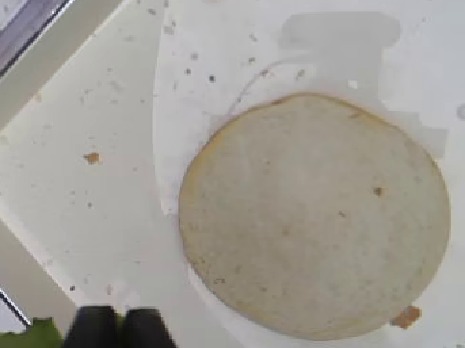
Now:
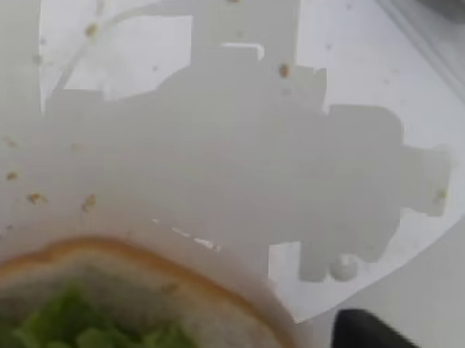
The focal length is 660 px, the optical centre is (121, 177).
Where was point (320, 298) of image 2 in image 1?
[451, 131]
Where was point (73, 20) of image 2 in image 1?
out of view
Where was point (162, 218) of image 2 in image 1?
[347, 82]
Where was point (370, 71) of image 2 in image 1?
out of view
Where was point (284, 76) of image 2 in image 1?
out of view
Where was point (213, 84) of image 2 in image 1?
out of view
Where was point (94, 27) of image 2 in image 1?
out of view
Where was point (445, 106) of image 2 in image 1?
out of view
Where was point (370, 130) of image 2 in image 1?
out of view
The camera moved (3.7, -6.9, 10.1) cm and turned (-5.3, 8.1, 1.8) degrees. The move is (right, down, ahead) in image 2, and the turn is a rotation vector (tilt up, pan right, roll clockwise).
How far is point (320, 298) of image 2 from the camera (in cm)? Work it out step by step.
In image 1: (451, 131)
Lens distortion: small
Without the rotation = (451, 131) rotated by (5.3, -8.1, -1.8) degrees = (342, 65)
Disparity in y = 65 − 298 = -233 px
Pixels from centre = 65 − 177 = -112 px
Depth = (focal length × move down − pixels from centre × move ahead) ÷ disparity = (660 × (-6.9) − (-112) × 10.1) ÷ (-233) = (-4554 − (-1131.2)) ÷ (-233) = -3422.8 ÷ (-233) = 14.7 cm
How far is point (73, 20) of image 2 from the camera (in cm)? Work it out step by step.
In image 1: out of view, so can't triangulate
Estimated depth ≈ 13.9 cm
